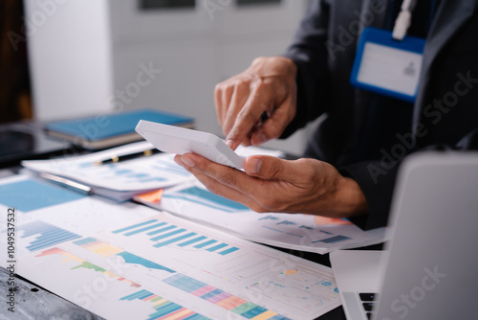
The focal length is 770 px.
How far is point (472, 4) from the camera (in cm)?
87.8
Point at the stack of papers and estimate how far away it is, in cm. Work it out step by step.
Position in the image: (116, 172)
Edge pixels: (22, 163), (190, 174)
Apparent size = sqrt((190 - 22)**2 + (174 - 163)**2) = 168 px
Physical size ~ 20.8 cm
Distance = focal length * physical size / apparent size = 770 * 20.8 / 168 = 95.3 cm
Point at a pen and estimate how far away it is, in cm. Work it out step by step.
Position in the image: (127, 156)
Edge pixels: (94, 164), (159, 150)
Apparent size = sqrt((159 - 94)**2 + (164 - 150)**2) = 66 px
Physical size ~ 8.7 cm
Distance = focal length * physical size / apparent size = 770 * 8.7 / 66 = 101.5 cm
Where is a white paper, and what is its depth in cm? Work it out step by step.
Position in the image: (264, 223)
Edge pixels: (136, 196), (382, 240)
Apparent size = sqrt((382 - 136)**2 + (240 - 196)**2) = 250 px
Physical size ~ 26.7 cm
Distance = focal length * physical size / apparent size = 770 * 26.7 / 250 = 82.2 cm
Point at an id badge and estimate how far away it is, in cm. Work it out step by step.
Position in the image: (388, 64)
Edge pixels: (357, 49), (418, 80)
Apparent size = sqrt((418 - 357)**2 + (80 - 49)**2) = 68 px
Physical size ~ 9.0 cm
Distance = focal length * physical size / apparent size = 770 * 9.0 / 68 = 101.9 cm
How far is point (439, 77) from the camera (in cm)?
92.5
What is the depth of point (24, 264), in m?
0.73
